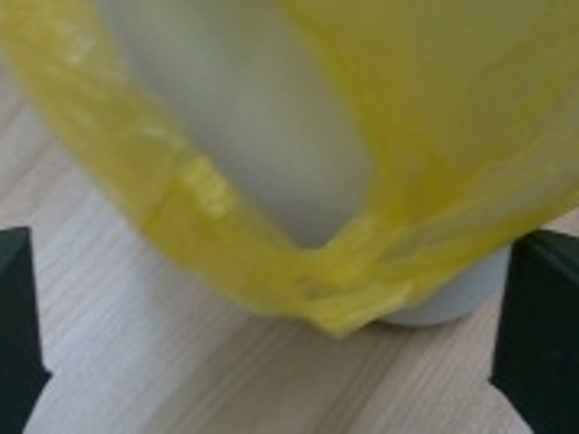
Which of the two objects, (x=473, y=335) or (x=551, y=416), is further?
(x=473, y=335)

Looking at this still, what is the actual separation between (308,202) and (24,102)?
126mm

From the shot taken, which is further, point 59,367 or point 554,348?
point 59,367

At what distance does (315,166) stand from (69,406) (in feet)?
0.280

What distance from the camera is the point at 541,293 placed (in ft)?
0.322

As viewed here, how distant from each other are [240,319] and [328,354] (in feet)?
0.073

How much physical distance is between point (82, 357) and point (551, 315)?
0.105 meters

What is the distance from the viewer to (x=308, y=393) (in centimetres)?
15.6

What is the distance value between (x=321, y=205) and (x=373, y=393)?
0.174ft

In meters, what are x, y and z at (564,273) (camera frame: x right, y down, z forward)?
(0.035, 0.007, 0.094)

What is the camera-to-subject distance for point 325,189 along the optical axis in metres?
0.117

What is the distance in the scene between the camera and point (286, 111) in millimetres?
113

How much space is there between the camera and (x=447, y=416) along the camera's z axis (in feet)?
0.507

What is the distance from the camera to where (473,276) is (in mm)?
149

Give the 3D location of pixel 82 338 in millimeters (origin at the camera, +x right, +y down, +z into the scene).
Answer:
(-49, 29, 161)

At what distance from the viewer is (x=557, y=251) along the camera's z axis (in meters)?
0.098

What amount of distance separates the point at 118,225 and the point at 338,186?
93mm

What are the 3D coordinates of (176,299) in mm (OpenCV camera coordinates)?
(-28, 20, 170)

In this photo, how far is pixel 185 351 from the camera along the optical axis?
161mm

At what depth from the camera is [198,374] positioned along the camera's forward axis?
0.516 ft
